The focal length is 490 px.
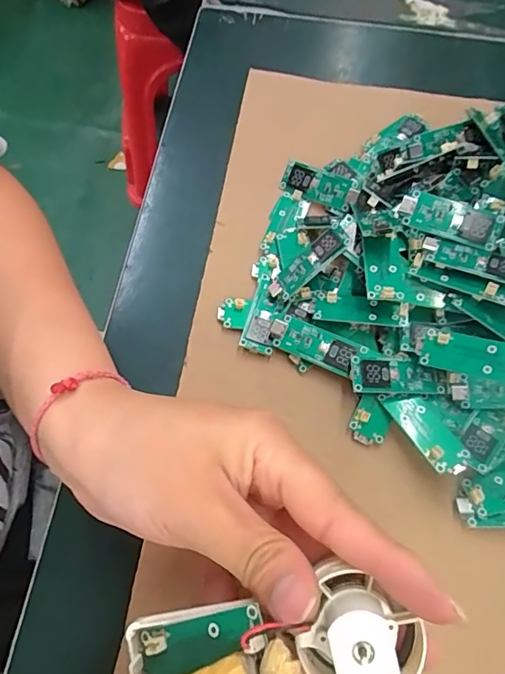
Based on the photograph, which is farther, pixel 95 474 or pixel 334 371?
pixel 334 371

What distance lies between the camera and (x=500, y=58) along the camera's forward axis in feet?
1.252

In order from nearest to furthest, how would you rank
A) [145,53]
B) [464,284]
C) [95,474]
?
[95,474], [464,284], [145,53]

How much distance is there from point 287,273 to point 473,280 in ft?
0.314

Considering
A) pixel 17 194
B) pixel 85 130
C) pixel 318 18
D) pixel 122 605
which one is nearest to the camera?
pixel 122 605

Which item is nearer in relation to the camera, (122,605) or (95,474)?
(95,474)

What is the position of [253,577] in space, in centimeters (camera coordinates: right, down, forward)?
(0.0, 7.5, 15.0)

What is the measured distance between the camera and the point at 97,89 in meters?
1.448

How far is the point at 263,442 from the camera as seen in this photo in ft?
0.549

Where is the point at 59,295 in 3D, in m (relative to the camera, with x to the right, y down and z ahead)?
(-0.096, -0.021, 0.241)

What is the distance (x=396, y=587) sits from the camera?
0.459 feet

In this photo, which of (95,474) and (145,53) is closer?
(95,474)

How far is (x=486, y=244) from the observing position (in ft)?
0.828

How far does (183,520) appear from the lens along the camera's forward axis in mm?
156

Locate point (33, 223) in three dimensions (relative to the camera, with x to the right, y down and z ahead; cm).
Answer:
(-12.6, -6.5, 27.7)

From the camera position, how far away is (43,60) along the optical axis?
1508 mm

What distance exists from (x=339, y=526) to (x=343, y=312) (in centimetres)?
13.4

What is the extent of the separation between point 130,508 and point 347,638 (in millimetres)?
77

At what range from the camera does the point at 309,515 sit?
0.502 ft

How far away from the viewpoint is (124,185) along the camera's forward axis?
1.184 metres

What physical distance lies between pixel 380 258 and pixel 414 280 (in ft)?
0.070

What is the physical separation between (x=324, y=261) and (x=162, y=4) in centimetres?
65.8

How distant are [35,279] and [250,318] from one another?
113 millimetres
